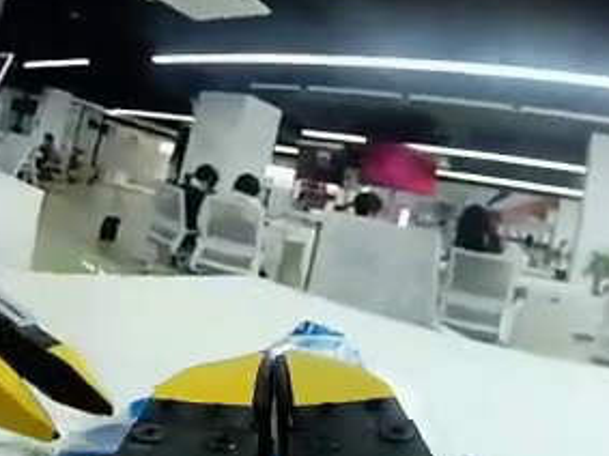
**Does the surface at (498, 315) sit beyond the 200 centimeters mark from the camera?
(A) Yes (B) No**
(A)

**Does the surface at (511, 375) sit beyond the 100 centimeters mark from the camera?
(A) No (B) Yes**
(A)

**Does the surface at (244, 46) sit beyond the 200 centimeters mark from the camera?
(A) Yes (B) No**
(A)

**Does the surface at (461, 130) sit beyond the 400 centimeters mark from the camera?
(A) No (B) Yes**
(B)

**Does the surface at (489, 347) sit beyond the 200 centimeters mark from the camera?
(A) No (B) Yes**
(A)

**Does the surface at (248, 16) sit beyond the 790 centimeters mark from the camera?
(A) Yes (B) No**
(B)

